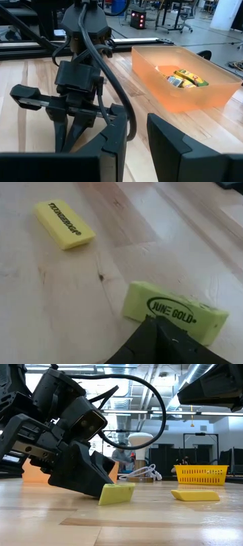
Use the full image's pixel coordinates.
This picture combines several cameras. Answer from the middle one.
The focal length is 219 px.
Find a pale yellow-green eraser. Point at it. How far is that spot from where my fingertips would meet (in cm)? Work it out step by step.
Where the fingertips would meet: pixel (156, 326), depth ~ 11.0 cm
Pale yellow-green eraser: pixel (176, 311), depth ~ 10.1 cm
Ahead = object depth - fingertip depth = 10.1 - 11.0 = -0.9 cm
Right of the fingertips ~ 0.8 cm
Down from the fingertips ~ -0.8 cm
Straight-line distance = sqrt(ahead**2 + right**2 + down**2) = sqrt((-0.9)**2 + 0.8**2 + (-0.8)**2) = 1.4 cm
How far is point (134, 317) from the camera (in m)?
0.105
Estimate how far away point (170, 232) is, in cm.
15.9
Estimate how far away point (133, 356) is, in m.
0.066
